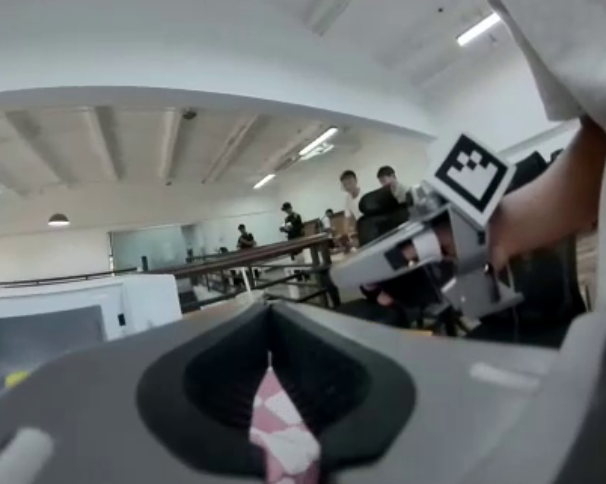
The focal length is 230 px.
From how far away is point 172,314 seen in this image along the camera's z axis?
0.399 meters

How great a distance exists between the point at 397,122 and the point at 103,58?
132.25 inches

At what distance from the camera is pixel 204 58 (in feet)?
4.013

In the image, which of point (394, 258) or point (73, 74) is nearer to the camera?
point (394, 258)

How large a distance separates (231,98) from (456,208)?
1765mm

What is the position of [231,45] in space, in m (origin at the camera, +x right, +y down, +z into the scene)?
(-0.541, -1.605, 1.360)

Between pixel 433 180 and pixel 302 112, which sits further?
pixel 302 112

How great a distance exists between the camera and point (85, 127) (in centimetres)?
234.3

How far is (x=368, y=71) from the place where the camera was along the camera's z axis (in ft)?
8.493

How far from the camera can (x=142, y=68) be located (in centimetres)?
96.0

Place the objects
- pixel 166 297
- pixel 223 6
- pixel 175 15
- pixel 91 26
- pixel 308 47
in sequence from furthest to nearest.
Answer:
pixel 308 47 → pixel 223 6 → pixel 175 15 → pixel 91 26 → pixel 166 297

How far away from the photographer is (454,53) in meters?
2.872

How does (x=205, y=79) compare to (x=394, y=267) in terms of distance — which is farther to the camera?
(x=205, y=79)

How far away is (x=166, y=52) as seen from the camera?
3.440 ft

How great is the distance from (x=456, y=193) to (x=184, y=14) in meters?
2.283

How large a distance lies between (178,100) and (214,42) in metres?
0.619

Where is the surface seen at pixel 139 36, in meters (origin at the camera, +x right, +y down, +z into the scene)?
(-1.124, -1.423, 0.915)

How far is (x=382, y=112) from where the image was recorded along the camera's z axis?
2615 mm

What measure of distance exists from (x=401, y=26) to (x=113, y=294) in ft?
12.923

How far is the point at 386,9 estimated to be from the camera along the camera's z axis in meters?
1.887

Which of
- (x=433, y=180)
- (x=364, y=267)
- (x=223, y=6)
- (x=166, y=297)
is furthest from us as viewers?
(x=223, y=6)

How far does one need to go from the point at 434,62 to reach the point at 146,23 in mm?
4479

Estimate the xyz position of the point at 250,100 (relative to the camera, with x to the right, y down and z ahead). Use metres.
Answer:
(-0.386, -1.116, 1.527)
